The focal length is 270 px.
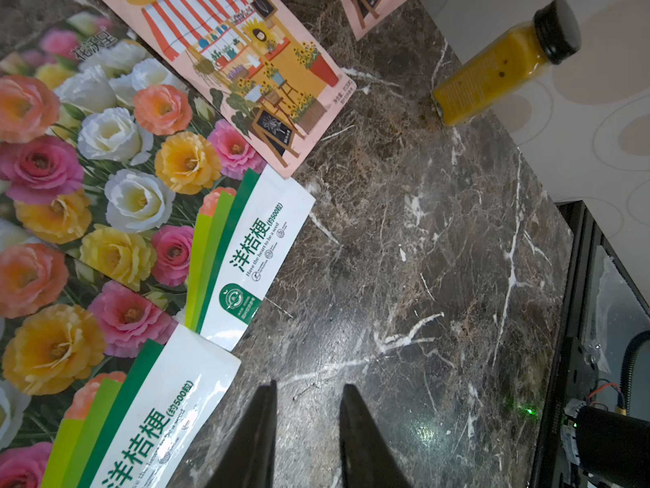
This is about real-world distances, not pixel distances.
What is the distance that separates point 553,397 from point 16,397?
1.539ft

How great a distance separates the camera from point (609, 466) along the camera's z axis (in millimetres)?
289

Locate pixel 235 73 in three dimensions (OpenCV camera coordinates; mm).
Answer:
(-64, -113, 189)

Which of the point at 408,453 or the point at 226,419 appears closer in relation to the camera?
the point at 226,419

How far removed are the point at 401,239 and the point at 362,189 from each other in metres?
0.056

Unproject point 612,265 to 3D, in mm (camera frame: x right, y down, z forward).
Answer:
(453, 31, 467)

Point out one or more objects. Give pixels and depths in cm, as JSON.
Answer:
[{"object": "yellow jar", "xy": [489, 73], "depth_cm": 25.4}]

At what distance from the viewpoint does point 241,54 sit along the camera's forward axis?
0.195 metres

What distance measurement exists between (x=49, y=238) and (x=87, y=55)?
9.9cm

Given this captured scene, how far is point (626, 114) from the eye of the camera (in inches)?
14.50

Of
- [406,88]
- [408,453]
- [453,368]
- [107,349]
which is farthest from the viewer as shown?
[406,88]

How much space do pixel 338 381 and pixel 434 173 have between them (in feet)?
0.687

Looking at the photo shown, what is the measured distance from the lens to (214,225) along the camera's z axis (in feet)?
0.548

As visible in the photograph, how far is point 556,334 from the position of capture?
1.202 ft

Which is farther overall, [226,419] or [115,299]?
[226,419]

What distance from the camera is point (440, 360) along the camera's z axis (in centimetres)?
25.4

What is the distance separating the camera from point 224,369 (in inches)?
6.22

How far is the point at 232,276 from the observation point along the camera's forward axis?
0.168 meters
